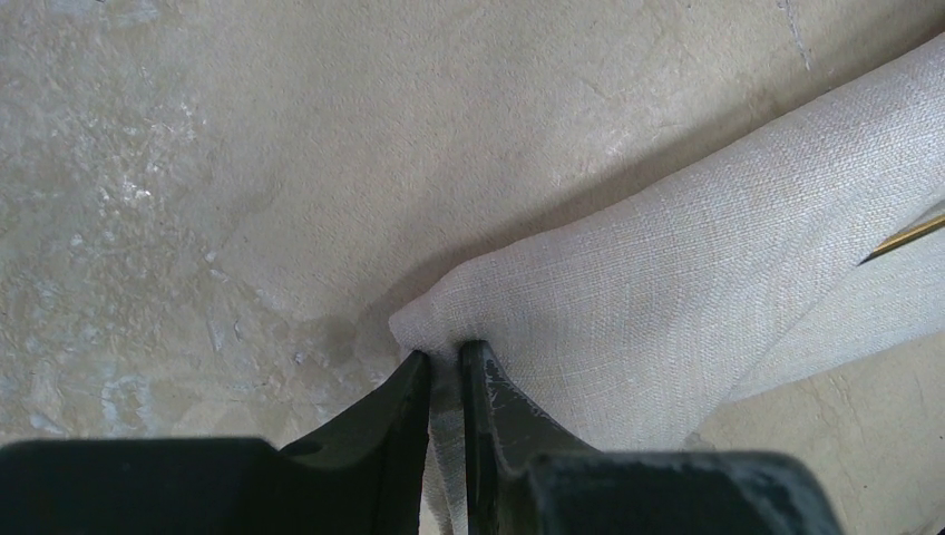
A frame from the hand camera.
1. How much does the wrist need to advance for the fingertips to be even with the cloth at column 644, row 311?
about 0.008 m
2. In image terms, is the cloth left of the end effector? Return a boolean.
false
